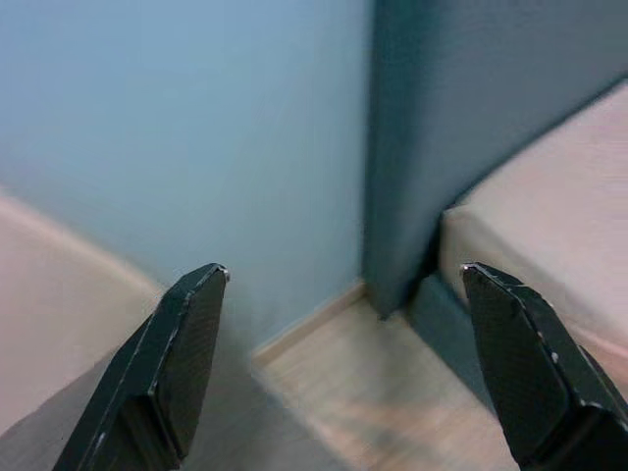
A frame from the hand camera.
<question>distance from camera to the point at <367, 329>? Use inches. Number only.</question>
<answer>34</answer>
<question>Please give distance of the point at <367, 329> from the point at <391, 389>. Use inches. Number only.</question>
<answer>5</answer>
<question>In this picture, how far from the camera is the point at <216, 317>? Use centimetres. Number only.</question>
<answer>11</answer>
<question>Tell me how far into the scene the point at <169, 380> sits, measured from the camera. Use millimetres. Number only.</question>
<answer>73</answer>
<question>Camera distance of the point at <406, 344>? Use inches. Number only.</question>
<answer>33</answer>
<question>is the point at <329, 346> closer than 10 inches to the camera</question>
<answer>no</answer>
